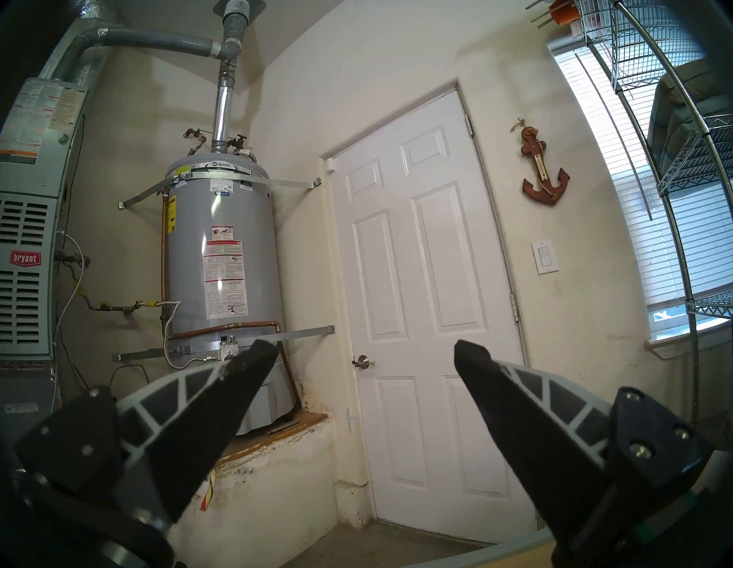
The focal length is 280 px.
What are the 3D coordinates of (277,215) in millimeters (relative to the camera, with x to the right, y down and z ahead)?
(-589, -453, 1844)

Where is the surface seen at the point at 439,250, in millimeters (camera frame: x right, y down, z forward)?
(327, -141, 1206)

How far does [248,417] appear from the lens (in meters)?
1.178

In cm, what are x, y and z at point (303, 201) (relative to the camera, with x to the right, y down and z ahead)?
(-37.6, -50.0, 169.6)

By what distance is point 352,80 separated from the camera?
4.965 feet

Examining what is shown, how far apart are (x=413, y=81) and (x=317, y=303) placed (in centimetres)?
125.9

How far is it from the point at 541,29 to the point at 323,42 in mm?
1413

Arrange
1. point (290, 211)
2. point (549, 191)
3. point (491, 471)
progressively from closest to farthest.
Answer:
point (549, 191), point (491, 471), point (290, 211)

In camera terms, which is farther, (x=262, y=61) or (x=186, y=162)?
(x=262, y=61)

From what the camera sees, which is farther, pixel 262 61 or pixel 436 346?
pixel 262 61

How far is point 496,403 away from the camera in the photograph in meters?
0.084

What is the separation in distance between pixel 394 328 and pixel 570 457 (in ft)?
4.197

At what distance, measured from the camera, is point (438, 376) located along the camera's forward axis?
3.872 ft

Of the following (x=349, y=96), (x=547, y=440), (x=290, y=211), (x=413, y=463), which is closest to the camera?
(x=547, y=440)

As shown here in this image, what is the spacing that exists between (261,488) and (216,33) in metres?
2.830

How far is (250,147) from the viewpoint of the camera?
6.981ft

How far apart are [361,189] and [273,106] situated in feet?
3.911

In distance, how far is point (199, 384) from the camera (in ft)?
0.269

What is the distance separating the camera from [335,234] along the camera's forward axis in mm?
1573

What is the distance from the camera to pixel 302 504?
1.185m

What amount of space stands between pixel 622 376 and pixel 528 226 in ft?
1.962

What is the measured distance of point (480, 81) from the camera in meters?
1.077

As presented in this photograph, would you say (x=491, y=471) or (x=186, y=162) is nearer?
(x=491, y=471)
